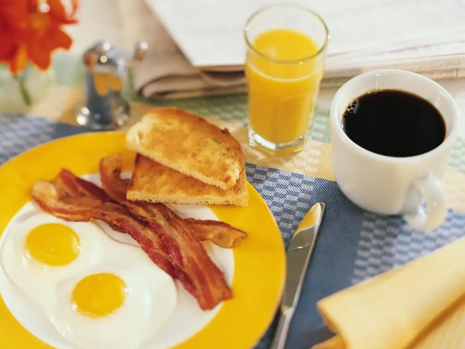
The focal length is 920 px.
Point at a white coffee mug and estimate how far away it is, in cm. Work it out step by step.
Pixel: (394, 171)
Opposite edges: (376, 71), (410, 225)
Apparent size = sqrt((410 - 376)^2 + (225 - 71)^2) = 158 px
Physical size ≈ 11.8 cm
Distance from the camera = focal length * physical size / apparent size = 920 * 11.8 / 158 = 68.7 cm
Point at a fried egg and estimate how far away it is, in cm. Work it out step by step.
Pixel: (88, 282)
Opposite edges: (7, 235), (161, 325)
Apparent size = sqrt((161 - 7)^2 + (325 - 235)^2) = 178 px
Physical size ≈ 13.4 cm
Distance from the camera = focal length * physical size / apparent size = 920 * 13.4 / 178 = 69.3 cm
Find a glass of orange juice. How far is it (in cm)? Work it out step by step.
Pixel: (282, 74)
Opposite edges: (276, 154), (289, 4)
Apparent size = sqrt((289 - 276)^2 + (154 - 4)^2) = 151 px
Physical size ≈ 12.3 cm
Distance from the camera = focal length * physical size / apparent size = 920 * 12.3 / 151 = 74.9 cm
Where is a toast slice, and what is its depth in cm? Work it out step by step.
Pixel: (179, 187)
Opposite edges: (130, 179), (247, 197)
Apparent size = sqrt((247 - 130)^2 + (197 - 179)^2) = 118 px
Physical size ≈ 9.3 cm
Distance from the camera = focal length * physical size / apparent size = 920 * 9.3 / 118 = 72.5 cm
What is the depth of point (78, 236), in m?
0.720
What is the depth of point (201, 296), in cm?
67.4
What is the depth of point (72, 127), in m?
0.827
